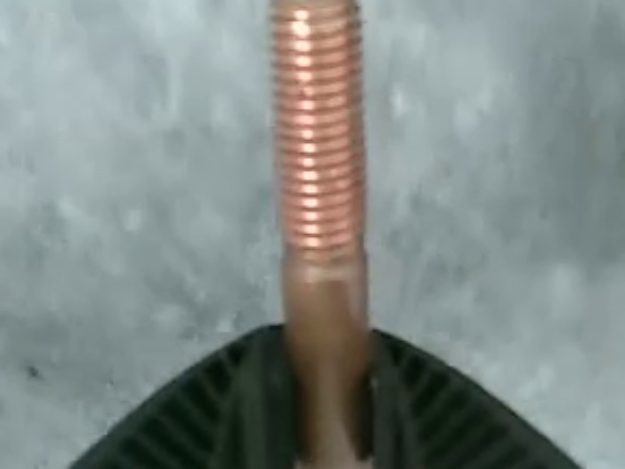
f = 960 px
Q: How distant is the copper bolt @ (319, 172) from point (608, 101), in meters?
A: 0.087 m.
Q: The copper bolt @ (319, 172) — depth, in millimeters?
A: 114 mm.
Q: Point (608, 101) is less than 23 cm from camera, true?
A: Yes.
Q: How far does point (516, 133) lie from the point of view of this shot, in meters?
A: 0.182 m.
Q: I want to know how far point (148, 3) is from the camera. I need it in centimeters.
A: 17.2 cm.
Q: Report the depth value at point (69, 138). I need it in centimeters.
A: 18.5 cm.
